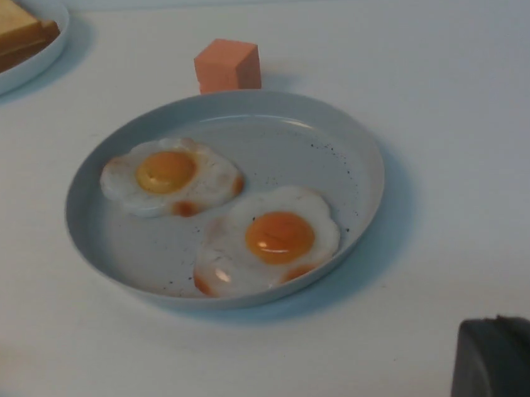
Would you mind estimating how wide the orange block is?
Around 2 inches across.
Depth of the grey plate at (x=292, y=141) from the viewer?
15 inches from the camera.
